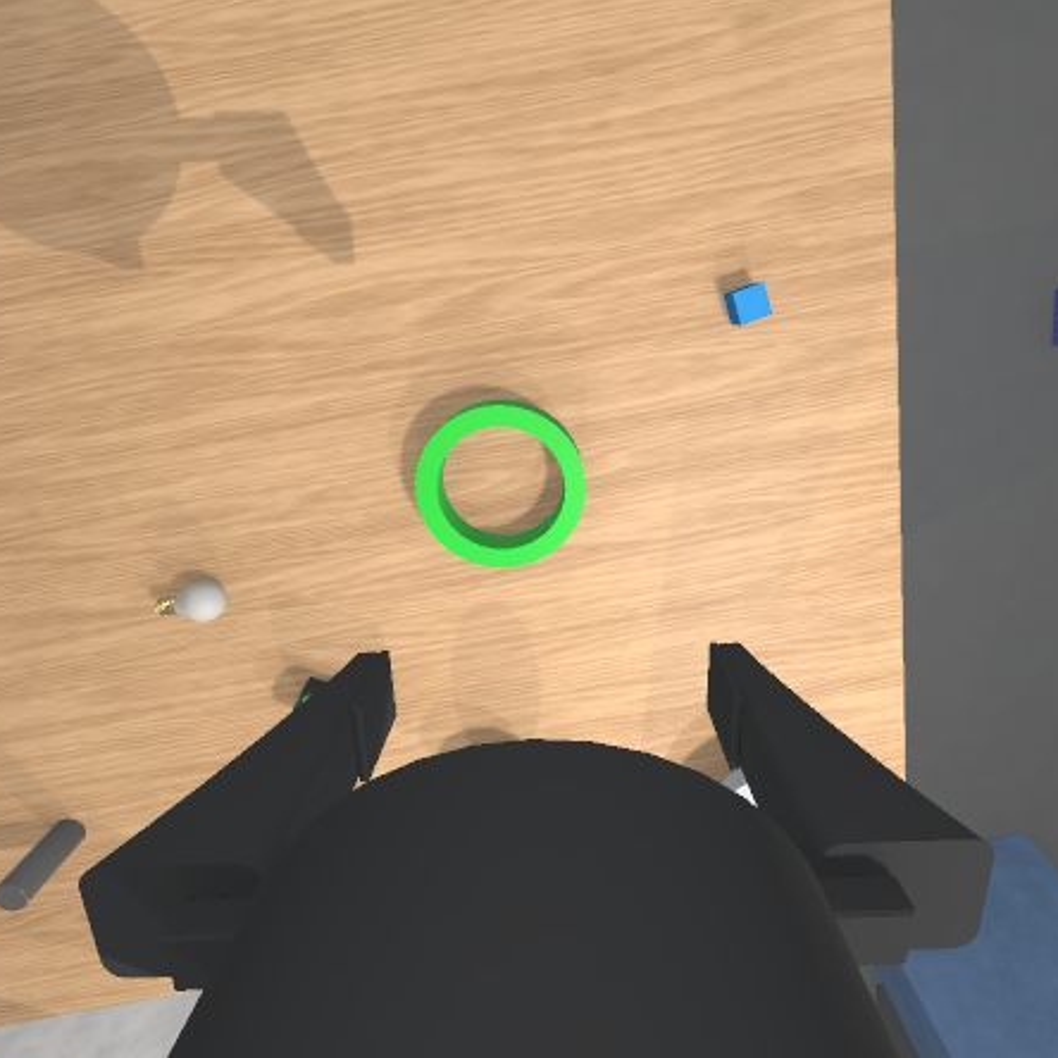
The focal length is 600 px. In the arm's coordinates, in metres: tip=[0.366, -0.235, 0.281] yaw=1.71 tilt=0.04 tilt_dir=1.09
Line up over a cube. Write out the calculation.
Cube: pixel (747, 303)
Where the gripper would land: (545, 445)
Error right in the picture ≈ 0.117 m
Error up in the picture ≈ 0.083 m
Picture right, in the arm's axes = (cos(yaw), sin(yaw)) = (cos(1.71), sin(1.71)) = (-0.139, 0.990)
Picture up, in the arm's axes = (-sin(yaw), cos(yaw)) = (-0.990, -0.139)
Move = error right · picture right + error up · picture up = 0.117 · (-0.139, 0.990) + 0.083 · (-0.990, -0.139) = (-0.098, 0.104) m
Goal = tip + move = (0.366, -0.235) + (-0.098, 0.104) = (0.268, -0.131) m
Length of the move = √((-0.098)² + 0.104²) = 0.143 m
Lined up before moving (within 0.02 m)? 0.143 ≥ 0.02, so no
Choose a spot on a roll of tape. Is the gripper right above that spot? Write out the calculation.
Roll of tape: pixel (480, 539)
Where the gripper would land: (545, 445)
Error right in the picture ≈ -0.042 m
Error up in the picture ≈ -0.056 m
Picture right, in the arm's axes = (cos(yaw), sin(yaw)) = (cos(1.71), sin(1.71)) = (-0.139, 0.990)
Picture up, in the arm's axes = (-sin(yaw), cos(yaw)) = (-0.990, -0.139)
Move = error right · picture right + error up · picture up = -0.042 · (-0.139, 0.990) + (-0.056) · (-0.990, -0.139) = (0.061, -0.034) m
Goal = tip + move = (0.366, -0.235) + (0.061, -0.034) = (0.427, -0.269) m
Length of the move = √(0.061² + (-0.034)²) = 0.070 m
Lined up (within 0.02 m)? 0.070 ≥ 0.02, so no
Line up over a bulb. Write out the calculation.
Bulb: pixel (194, 601)
Where the gripper would land: (545, 445)
Error right in the picture ≈ -0.217 m
Error up in the picture ≈ -0.085 m
Picture right, in the arm's axes = (cos(yaw), sin(yaw)) = (cos(1.71), sin(1.71)) = (-0.139, 0.990)
Picture up, in the arm's axes = (-sin(yaw), cos(yaw)) = (-0.990, -0.139)
Move = error right · picture right + error up · picture up = -0.217 · (-0.139, 0.990) + (-0.085) · (-0.990, -0.139) = (0.114, -0.203) m
Goal = tip + move = (0.366, -0.235) + (0.114, -0.203) = (0.480, -0.438) m
Length of the move = √(0.114² + (-0.203)²) = 0.233 m
Lined up before moving (within 0.02 m)? 0.233 ≥ 0.02, so no
